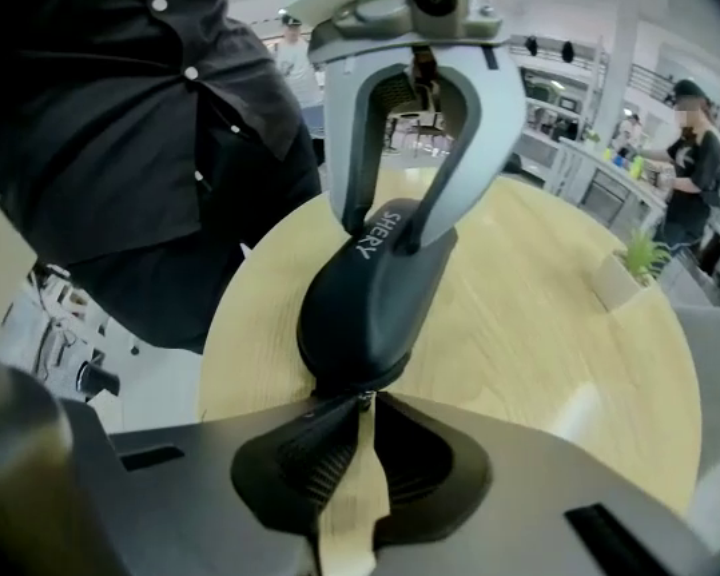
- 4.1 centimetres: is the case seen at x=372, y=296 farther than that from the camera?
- Yes.
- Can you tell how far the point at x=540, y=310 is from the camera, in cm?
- Approximately 14.0 centimetres.
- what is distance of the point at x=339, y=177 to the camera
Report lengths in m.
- It's about 0.104 metres away.
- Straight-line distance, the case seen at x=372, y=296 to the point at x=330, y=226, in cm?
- That's roughly 16.1 centimetres.
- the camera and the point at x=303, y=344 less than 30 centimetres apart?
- Yes.
